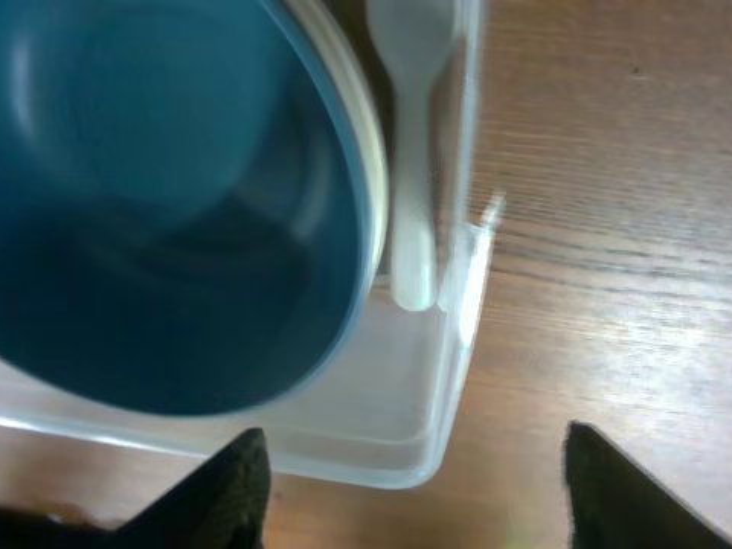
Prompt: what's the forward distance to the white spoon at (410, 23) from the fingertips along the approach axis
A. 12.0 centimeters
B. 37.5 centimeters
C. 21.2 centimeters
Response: A

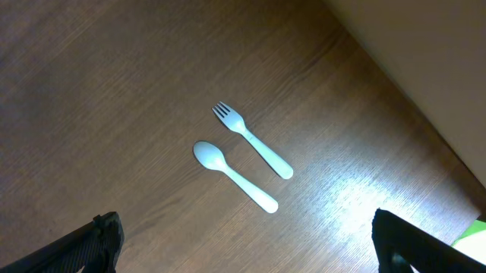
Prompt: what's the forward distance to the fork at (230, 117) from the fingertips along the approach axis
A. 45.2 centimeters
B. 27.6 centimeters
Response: B

